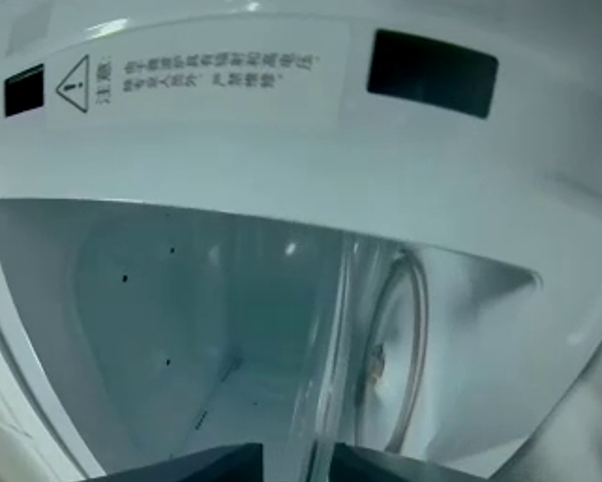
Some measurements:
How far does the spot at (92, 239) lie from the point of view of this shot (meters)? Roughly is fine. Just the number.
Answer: 0.14
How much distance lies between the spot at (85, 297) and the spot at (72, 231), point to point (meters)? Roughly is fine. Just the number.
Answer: 0.04
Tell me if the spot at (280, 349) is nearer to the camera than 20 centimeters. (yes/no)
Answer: No
